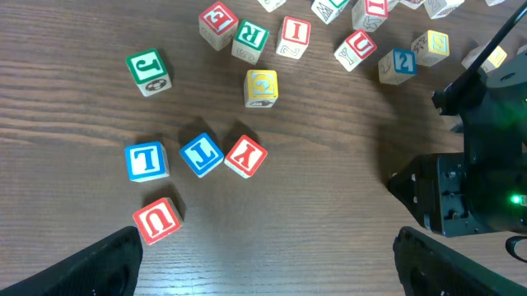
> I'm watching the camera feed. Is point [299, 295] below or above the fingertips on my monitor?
below
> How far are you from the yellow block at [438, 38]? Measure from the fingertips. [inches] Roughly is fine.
14
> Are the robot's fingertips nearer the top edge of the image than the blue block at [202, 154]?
no
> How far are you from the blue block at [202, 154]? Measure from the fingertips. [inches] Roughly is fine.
6
